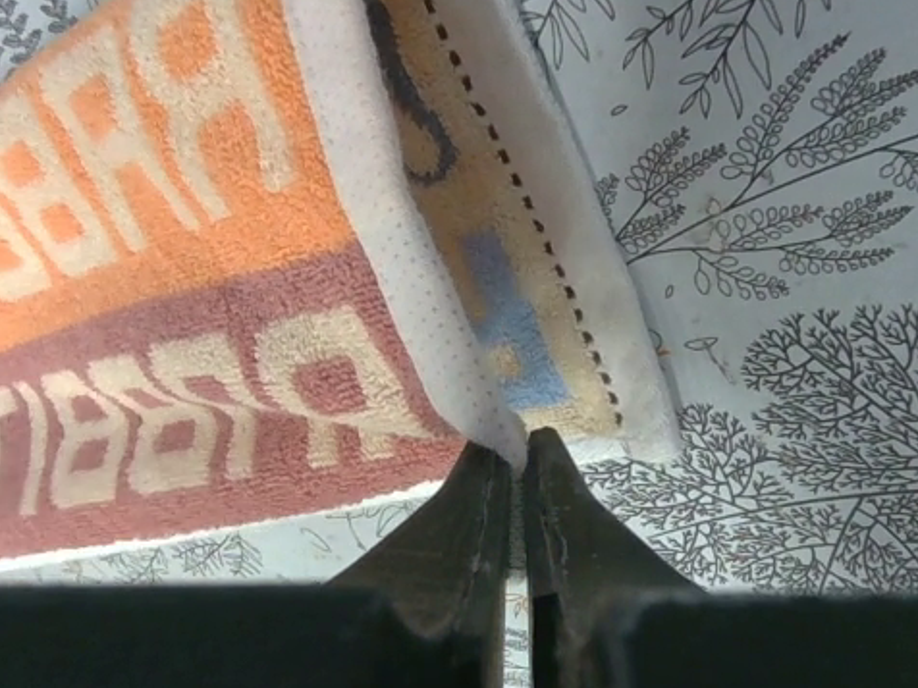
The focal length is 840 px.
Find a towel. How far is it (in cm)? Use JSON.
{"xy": [230, 276], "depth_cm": 16.8}
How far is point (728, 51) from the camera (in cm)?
13.1
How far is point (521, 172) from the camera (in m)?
0.15
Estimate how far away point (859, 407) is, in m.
0.15
